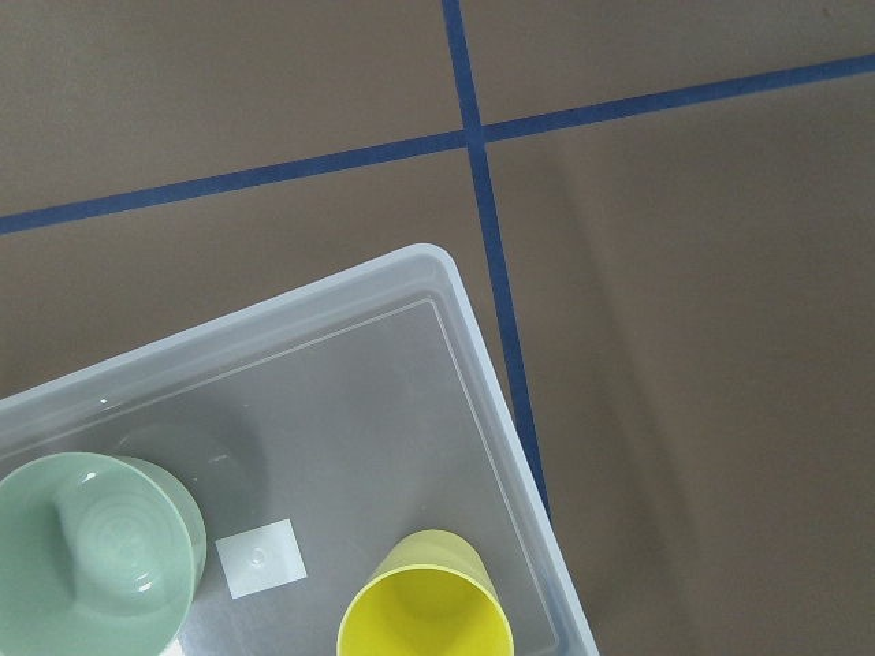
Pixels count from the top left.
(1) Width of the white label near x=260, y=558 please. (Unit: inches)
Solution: 1.8 in
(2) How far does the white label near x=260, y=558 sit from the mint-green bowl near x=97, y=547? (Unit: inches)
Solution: 3.6 in
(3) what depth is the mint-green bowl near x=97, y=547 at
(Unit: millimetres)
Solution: 361 mm
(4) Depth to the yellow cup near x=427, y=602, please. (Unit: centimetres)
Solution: 35.1 cm
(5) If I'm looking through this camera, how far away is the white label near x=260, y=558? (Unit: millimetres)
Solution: 363 mm
